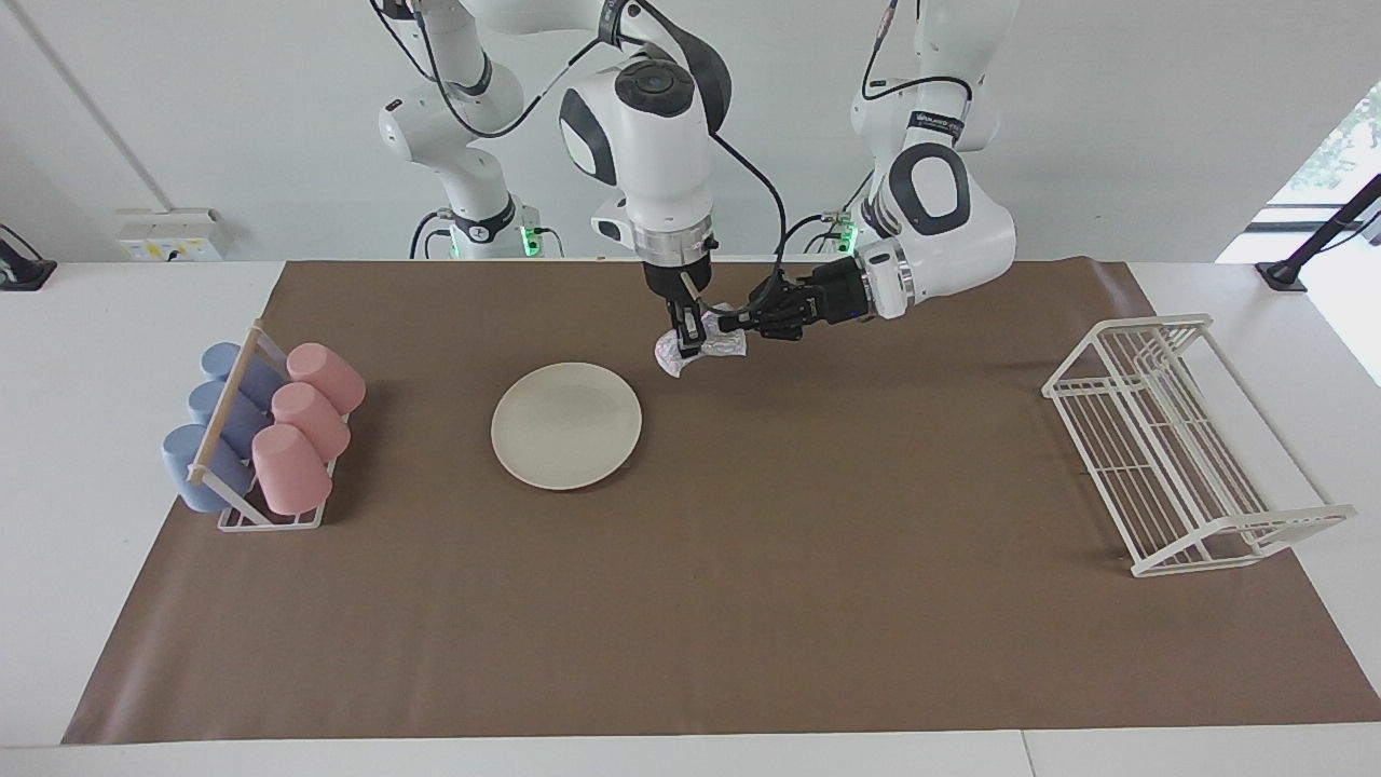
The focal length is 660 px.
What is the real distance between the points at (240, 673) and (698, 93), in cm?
86.0
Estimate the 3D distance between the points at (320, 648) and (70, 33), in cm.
156.6
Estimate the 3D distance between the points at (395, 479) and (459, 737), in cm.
37.4
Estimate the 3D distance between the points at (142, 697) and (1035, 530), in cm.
116.8
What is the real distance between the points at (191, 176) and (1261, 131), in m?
2.881
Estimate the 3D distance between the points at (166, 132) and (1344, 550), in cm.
251.6
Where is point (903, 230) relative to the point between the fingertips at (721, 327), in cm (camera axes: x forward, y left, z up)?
-4.9, -21.4, 11.0
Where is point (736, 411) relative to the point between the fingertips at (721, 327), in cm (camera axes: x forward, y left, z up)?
22.3, -3.4, -11.4
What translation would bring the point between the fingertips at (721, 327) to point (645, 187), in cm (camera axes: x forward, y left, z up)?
-23.4, 7.9, 10.5
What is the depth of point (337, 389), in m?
0.930
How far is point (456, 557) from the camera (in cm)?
90.6
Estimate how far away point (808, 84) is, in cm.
163.0
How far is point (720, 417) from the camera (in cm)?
104.7
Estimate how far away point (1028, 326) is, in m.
1.169
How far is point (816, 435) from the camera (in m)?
1.034
